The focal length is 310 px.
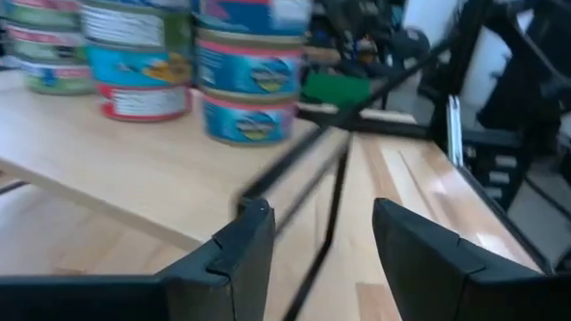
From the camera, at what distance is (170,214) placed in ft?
0.546

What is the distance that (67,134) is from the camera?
0.768 feet

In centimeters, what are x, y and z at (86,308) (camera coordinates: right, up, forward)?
(-2.3, -1.7, 3.7)

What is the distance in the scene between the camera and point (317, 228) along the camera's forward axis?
391 mm

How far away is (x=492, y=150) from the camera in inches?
27.66

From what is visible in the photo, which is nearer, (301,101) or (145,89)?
(145,89)

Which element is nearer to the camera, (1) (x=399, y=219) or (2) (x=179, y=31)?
(1) (x=399, y=219)

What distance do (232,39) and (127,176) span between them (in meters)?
0.111

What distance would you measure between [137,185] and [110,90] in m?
0.101

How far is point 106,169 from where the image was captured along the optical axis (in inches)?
7.81

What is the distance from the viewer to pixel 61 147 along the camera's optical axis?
8.52 inches

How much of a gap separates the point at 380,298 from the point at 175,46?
0.959 ft

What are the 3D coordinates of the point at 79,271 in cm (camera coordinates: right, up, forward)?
(-20.1, -10.8, 30.8)

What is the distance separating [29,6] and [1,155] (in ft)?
0.468

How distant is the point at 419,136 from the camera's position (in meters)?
0.692

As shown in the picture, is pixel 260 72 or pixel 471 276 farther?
pixel 260 72

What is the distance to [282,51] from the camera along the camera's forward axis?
22.1cm
